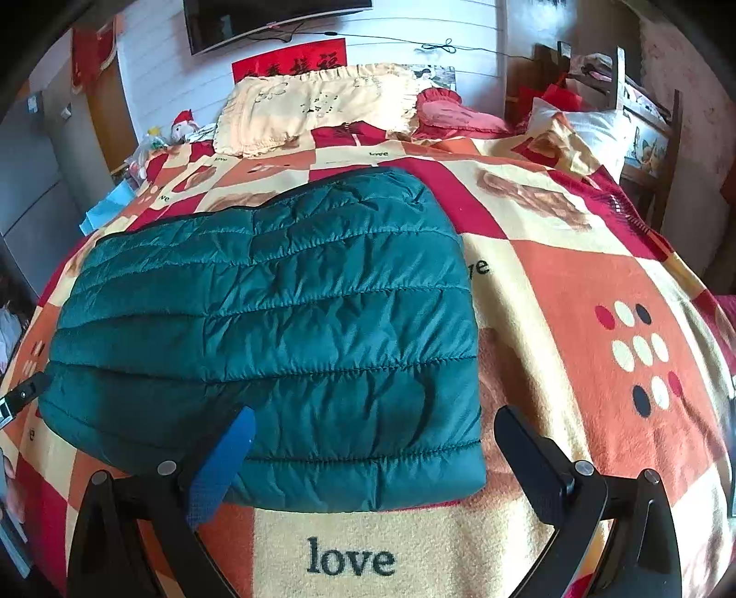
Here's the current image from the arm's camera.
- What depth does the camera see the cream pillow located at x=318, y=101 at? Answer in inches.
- around 30.7in
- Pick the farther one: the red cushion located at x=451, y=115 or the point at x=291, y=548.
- the red cushion located at x=451, y=115
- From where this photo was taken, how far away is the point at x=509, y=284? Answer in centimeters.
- around 25.8cm
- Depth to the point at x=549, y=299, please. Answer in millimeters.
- around 253mm
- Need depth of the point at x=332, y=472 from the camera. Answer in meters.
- around 0.131m
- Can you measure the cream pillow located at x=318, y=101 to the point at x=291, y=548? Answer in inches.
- around 45.8in
